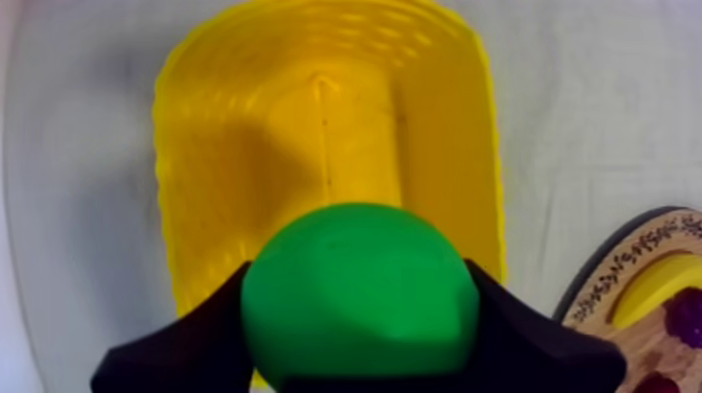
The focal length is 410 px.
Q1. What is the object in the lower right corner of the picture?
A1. It is a round, wood-coloured item with a dark decorative pattern along its rim, partly out of view.

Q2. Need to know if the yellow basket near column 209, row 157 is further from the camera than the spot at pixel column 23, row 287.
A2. no

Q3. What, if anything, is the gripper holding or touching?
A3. A smooth, rounded green object

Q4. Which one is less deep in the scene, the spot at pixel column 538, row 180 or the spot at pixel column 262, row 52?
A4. the spot at pixel column 262, row 52

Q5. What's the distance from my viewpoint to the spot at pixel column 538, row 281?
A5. 34 cm

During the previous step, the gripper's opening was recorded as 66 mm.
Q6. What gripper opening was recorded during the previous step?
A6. 66 mm

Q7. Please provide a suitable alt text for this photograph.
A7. A robot's gripper holds a smooth green object over a yellow basket on a pale surface.

